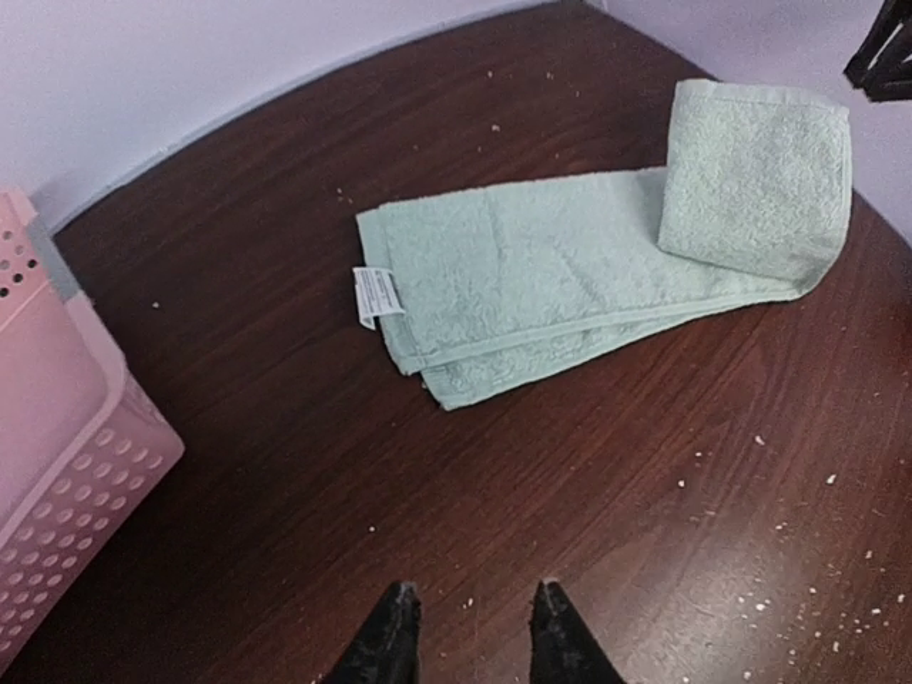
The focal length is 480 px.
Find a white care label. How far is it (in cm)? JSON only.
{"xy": [375, 292], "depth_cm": 25.8}
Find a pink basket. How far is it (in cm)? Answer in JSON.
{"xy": [87, 445], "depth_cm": 14.3}
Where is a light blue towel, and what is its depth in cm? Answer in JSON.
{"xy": [523, 281], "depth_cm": 28.2}
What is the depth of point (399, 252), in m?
0.279
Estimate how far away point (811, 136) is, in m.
0.225
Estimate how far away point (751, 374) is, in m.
0.278
